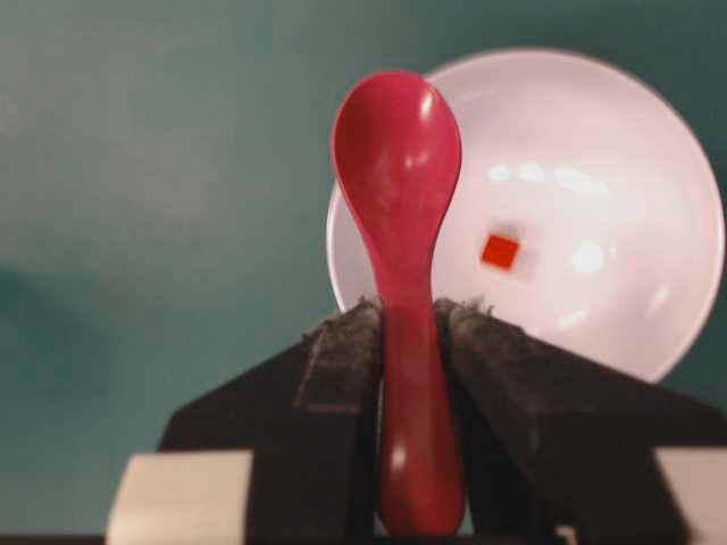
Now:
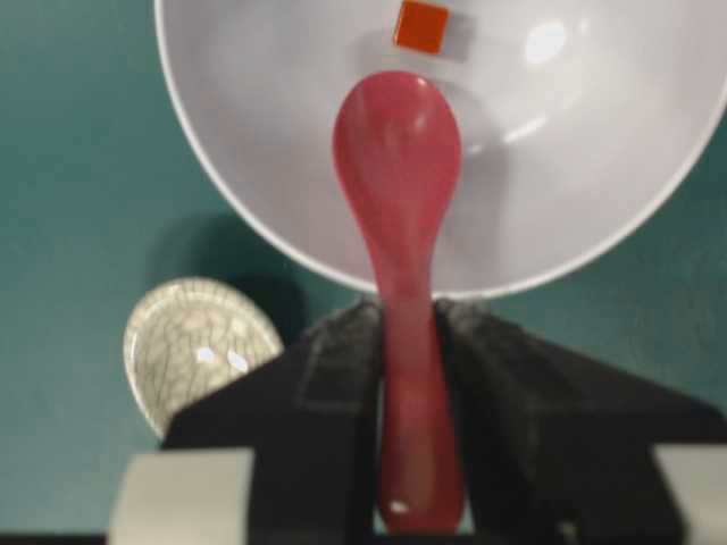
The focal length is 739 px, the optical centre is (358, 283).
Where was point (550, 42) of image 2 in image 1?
[591, 264]
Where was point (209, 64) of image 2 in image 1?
[352, 247]
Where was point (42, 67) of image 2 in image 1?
[223, 254]
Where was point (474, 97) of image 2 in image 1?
[534, 298]
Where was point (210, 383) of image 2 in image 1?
hidden
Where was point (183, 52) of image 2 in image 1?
[338, 235]
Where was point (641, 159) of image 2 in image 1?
[654, 338]
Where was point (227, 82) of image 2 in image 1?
[362, 261]
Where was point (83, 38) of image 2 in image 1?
[256, 237]
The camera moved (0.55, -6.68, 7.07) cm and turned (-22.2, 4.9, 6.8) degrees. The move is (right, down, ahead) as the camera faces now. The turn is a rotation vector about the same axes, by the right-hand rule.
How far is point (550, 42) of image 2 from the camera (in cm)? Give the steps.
In image 1: (591, 264)
Lens distortion: small
Without the rotation = (591, 264) rotated by (22.2, -4.9, -6.8) degrees = (520, -63)
Shift in y = -63 - 42 = -105 px
Pixels from centre = -63 - 283 = -346 px
Depth = (focal length * move down - pixels from centre * move ahead) / shift = (739 * (-6.68) - (-346) * 7.07) / (-105) = (-4936.52 - (-2446.22)) / (-105) = -2490.3 / (-105) = 23.7 cm
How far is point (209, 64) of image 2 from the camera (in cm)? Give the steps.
In image 1: (352, 247)
Lens distortion: small
Without the rotation = (352, 247) rotated by (22.2, -4.9, -6.8) degrees = (261, -57)
Shift in y = -57 - 64 = -121 px
Pixels from centre = -57 - 283 = -340 px
Depth = (focal length * move down - pixels from centre * move ahead) / shift = (739 * (-6.68) - (-340) * 7.07) / (-121) = (-4936.52 - (-2403.8)) / (-121) = -2532.72 / (-121) = 20.9 cm
